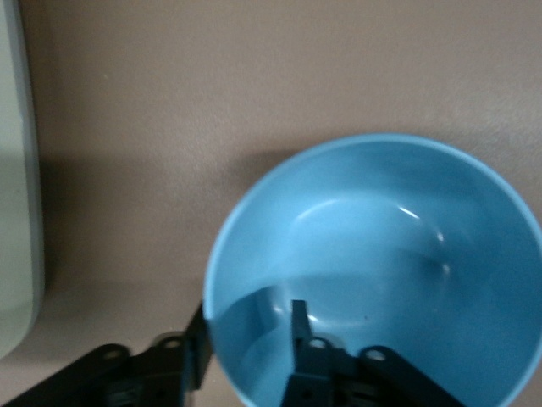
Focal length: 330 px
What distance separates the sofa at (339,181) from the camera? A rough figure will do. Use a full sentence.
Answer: I don't see the sofa anywhere in the frame.
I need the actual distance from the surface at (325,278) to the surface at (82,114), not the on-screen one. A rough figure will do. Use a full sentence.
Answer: The distance of the surface at (325,278) from the surface at (82,114) is about 153 millimeters.
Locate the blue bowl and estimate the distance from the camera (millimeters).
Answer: (381,254), 170 millimeters
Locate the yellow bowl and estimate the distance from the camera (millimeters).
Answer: I can't answer that: there isn't a yellow bowl in the photo.
